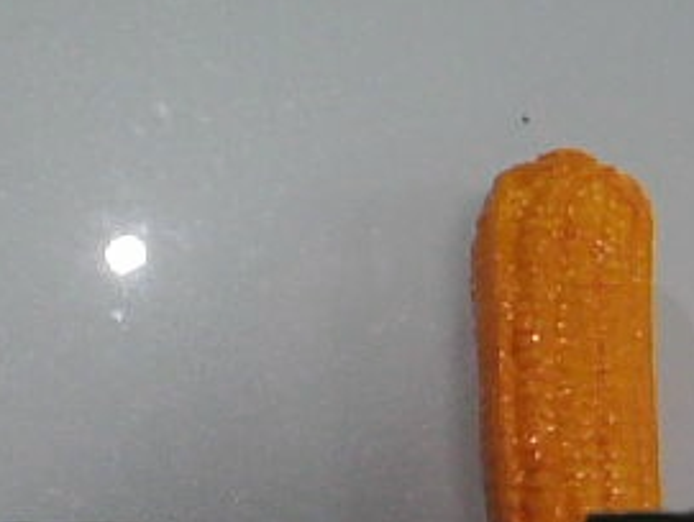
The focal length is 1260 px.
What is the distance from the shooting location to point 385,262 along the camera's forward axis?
359 millimetres

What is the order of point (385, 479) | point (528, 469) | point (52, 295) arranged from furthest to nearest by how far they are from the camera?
point (52, 295), point (385, 479), point (528, 469)

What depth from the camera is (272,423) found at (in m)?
0.338

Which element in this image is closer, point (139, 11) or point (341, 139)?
point (341, 139)

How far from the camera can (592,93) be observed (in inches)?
14.96

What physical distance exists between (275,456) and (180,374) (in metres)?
0.037

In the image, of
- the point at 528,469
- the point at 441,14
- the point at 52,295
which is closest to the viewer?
the point at 528,469

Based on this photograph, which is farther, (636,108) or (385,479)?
(636,108)

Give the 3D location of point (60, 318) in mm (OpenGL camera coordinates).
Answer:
(-82, -16, -360)

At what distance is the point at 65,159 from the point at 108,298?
2.05 inches

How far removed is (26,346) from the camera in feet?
1.168

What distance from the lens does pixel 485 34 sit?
0.395 metres

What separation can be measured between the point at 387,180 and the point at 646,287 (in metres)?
0.092

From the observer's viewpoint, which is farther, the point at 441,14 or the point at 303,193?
the point at 441,14

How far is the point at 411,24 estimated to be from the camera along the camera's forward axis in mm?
400

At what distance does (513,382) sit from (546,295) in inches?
0.91

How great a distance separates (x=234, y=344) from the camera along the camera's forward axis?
1.150 ft

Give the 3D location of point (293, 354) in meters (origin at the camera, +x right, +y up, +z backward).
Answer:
(-0.015, -0.026, -0.347)

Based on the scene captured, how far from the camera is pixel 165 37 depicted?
0.407 m

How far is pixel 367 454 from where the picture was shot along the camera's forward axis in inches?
13.04

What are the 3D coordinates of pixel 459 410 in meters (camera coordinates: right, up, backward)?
(0.030, -0.040, -0.335)

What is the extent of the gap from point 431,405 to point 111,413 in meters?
0.087

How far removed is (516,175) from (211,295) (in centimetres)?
9.5
